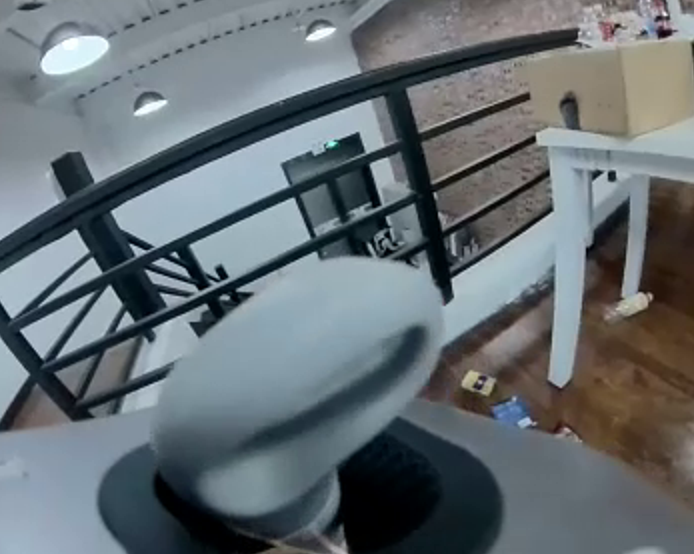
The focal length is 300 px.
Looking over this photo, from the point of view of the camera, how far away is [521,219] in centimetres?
419.6

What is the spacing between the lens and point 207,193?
520.1 centimetres

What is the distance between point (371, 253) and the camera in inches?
260.28

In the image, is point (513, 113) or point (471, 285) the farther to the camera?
point (513, 113)

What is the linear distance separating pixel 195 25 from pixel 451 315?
14.652ft

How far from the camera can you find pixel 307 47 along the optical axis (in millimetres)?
4944

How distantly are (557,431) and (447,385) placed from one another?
1.232 ft

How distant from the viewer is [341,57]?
530.0 cm

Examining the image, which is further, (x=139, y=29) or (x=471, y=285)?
(x=139, y=29)

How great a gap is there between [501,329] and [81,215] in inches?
56.21

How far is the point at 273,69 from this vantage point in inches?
190.98

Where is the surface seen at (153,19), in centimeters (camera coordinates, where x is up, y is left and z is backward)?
(328.7, 245.5, -254.5)

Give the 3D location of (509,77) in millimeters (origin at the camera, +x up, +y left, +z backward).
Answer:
(2393, -2090, -3066)

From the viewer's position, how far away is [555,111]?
474 millimetres

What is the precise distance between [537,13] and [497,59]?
2860 mm

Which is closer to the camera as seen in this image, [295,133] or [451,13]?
[451,13]

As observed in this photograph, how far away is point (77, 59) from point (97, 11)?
1.604 meters

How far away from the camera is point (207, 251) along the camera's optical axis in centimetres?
550.8

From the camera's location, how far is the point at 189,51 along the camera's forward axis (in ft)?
13.451

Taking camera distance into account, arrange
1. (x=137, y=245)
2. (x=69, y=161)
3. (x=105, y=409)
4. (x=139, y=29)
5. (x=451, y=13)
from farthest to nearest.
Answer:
1. (x=451, y=13)
2. (x=139, y=29)
3. (x=137, y=245)
4. (x=69, y=161)
5. (x=105, y=409)

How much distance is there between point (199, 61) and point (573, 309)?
20.560 feet

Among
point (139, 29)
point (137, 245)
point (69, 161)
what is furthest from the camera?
point (139, 29)

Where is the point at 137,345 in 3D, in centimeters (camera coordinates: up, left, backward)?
(-41.5, 115.8, -145.8)
